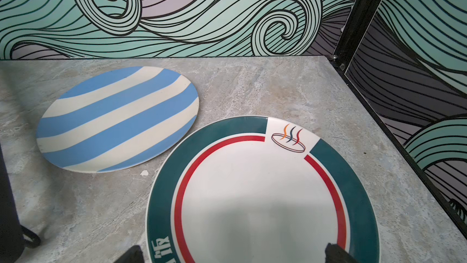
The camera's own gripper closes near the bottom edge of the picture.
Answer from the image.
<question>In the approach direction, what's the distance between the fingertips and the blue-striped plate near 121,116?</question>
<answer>Around 7.3 inches</answer>
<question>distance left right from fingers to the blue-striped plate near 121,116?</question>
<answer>Left: 6.0 inches</answer>
